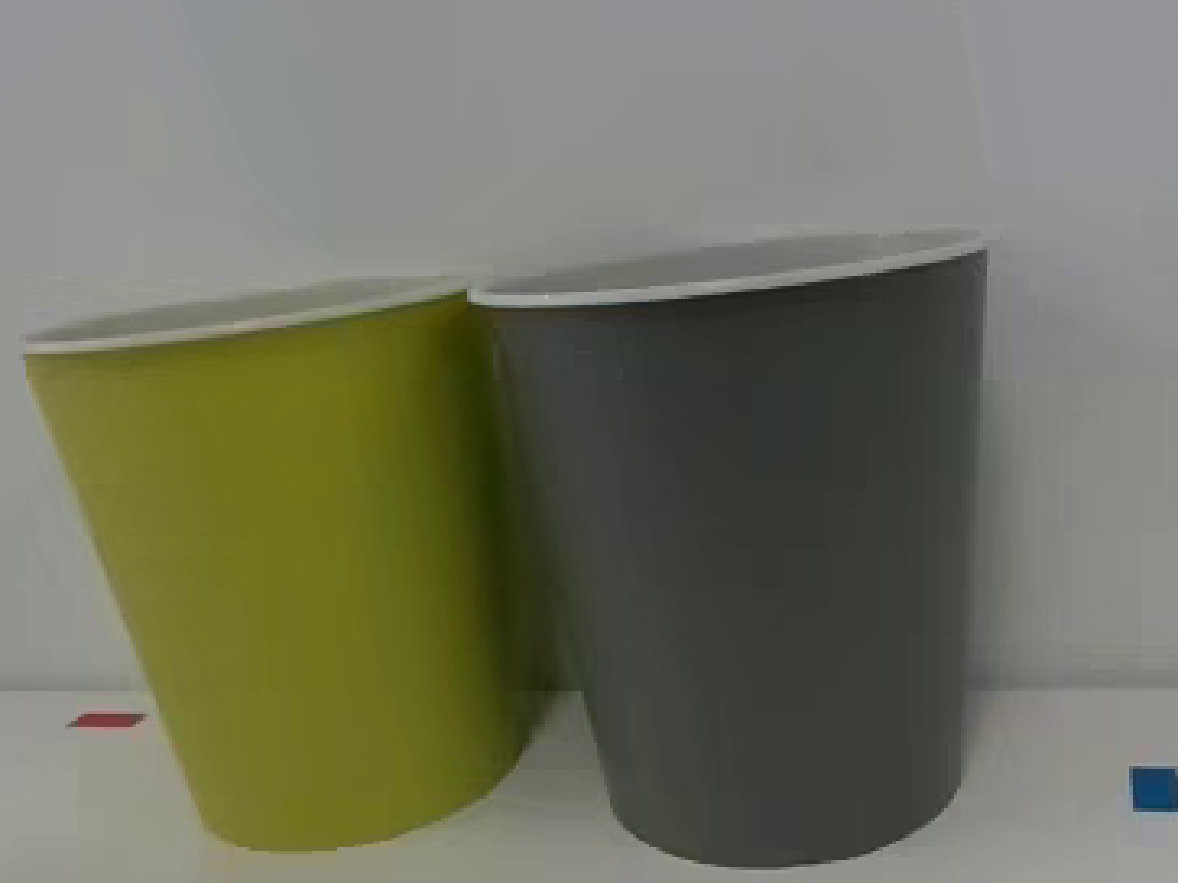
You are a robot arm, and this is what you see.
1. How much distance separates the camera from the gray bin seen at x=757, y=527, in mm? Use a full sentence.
The gray bin seen at x=757, y=527 is at a depth of 446 mm.
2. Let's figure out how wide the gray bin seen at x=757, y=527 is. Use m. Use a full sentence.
The gray bin seen at x=757, y=527 is approximately 0.159 m in width.
